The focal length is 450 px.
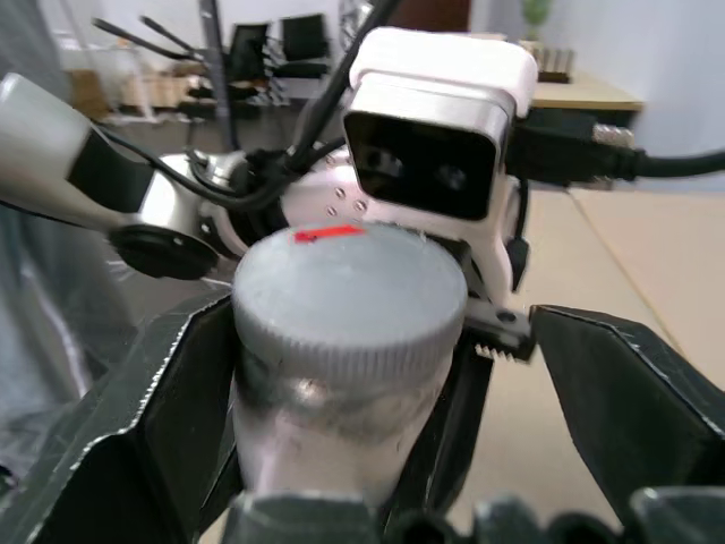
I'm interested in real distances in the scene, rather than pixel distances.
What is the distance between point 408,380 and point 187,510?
0.04m

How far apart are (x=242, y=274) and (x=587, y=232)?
57.9 cm

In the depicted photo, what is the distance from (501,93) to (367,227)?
1.81 inches

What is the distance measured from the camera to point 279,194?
222 millimetres

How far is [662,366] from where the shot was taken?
6.5cm

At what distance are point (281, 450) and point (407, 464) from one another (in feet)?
0.10

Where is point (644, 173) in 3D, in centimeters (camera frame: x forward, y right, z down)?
(11.3, 7.3, -2.5)

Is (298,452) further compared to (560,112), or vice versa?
(560,112)

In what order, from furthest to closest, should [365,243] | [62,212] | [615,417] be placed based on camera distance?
[62,212]
[365,243]
[615,417]

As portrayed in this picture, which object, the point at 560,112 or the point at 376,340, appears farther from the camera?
the point at 560,112

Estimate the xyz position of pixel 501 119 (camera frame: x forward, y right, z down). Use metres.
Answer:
(0.105, 0.034, -0.036)

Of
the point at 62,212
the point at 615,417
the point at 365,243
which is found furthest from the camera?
the point at 62,212

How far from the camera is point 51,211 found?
0.849ft

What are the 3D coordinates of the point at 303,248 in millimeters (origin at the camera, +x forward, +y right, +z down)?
(102, -12, -5)

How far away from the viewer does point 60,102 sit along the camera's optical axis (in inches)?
9.86

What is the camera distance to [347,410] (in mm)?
79

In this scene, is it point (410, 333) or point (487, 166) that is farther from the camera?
point (487, 166)

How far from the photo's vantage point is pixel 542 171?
121 mm

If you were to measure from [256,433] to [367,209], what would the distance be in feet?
0.29

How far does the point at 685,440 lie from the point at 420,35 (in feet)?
0.34

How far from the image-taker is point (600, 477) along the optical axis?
7.7 centimetres

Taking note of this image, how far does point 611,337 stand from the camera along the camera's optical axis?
2.88 inches

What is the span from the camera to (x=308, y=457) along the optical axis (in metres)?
0.09
